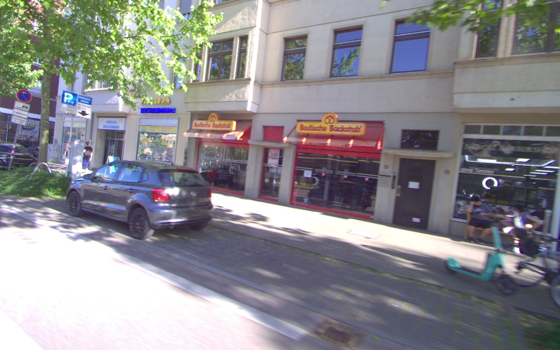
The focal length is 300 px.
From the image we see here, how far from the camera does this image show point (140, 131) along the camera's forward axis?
58.6 feet

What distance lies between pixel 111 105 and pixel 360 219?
16.2 m

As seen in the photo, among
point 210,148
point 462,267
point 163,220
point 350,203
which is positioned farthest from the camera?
point 210,148

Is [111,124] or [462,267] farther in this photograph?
[111,124]

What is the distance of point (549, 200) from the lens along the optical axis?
813 cm

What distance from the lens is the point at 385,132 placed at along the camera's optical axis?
1035cm

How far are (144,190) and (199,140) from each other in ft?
33.1

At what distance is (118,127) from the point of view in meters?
19.2

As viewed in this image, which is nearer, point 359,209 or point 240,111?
point 240,111

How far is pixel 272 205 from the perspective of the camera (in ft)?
38.8

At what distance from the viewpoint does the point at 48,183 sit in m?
9.48

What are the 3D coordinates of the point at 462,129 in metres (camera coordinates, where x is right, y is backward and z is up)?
(5.52, -9.15, 1.33)

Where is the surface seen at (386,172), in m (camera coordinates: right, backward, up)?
(3.63, -10.22, 0.08)

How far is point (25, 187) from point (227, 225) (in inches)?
243

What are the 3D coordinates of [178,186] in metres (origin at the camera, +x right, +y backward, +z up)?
(-2.01, -5.97, -0.22)

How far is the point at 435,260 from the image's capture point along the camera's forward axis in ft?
20.8

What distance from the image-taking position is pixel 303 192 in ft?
48.9

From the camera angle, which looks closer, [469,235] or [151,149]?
[469,235]

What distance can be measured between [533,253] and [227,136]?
11241 mm

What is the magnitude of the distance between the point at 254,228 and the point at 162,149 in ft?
36.1

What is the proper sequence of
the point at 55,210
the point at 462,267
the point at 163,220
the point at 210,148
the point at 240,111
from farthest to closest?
1. the point at 210,148
2. the point at 240,111
3. the point at 55,210
4. the point at 462,267
5. the point at 163,220

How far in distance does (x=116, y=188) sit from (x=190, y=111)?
9.26 meters

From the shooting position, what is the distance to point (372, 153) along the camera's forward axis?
10.7 meters
